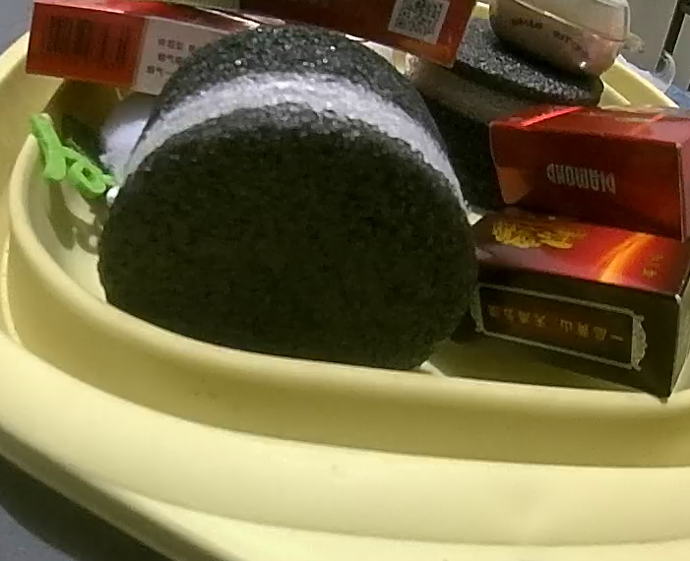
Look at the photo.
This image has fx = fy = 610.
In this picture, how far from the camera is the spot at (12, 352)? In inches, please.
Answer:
It's about 3.4 inches away.
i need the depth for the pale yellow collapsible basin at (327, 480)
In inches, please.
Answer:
I'd say 3.1 inches.
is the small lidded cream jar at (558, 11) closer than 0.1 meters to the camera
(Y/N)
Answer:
N
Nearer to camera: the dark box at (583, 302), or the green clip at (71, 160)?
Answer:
Going with the dark box.
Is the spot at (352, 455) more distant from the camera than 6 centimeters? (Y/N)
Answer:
Y
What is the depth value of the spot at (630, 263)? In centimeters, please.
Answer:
Roughly 11.6 centimeters from the viewpoint.
